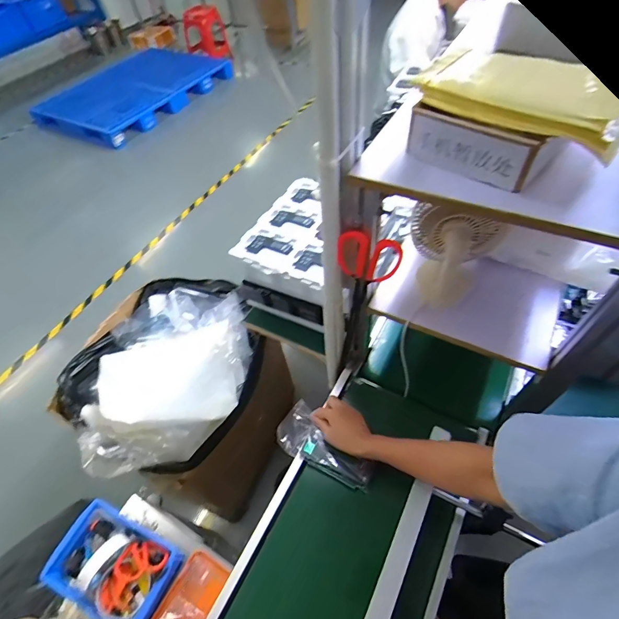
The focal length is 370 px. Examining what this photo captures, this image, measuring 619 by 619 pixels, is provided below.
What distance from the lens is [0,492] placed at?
1634mm

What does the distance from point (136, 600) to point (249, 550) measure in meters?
0.207

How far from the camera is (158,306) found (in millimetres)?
1213

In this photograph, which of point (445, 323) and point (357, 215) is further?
point (445, 323)

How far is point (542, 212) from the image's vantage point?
441 mm

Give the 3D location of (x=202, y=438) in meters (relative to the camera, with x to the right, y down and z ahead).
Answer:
(-0.274, 0.328, 0.942)

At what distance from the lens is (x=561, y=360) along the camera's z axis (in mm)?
547

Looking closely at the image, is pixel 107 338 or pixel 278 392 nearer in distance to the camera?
pixel 107 338

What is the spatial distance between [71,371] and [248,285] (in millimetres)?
626

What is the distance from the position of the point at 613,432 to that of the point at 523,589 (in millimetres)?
155

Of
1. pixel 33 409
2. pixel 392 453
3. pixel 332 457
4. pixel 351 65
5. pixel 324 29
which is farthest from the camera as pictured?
pixel 33 409

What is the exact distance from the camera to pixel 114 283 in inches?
81.40

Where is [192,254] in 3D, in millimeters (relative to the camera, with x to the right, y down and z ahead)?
(-773, -363, 2433)

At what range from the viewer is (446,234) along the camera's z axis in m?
0.595

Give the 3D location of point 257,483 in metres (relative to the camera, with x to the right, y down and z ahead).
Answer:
(-0.193, 0.644, 1.370)

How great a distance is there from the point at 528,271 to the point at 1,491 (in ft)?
7.184

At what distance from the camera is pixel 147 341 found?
3.654 ft

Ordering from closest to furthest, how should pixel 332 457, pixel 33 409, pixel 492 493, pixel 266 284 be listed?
1. pixel 492 493
2. pixel 332 457
3. pixel 266 284
4. pixel 33 409

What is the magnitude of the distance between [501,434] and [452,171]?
12.96 inches

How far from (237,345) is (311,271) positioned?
0.460 m

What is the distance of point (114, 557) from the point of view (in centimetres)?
63.3

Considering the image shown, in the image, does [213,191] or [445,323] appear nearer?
[445,323]

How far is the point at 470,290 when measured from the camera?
0.780 metres
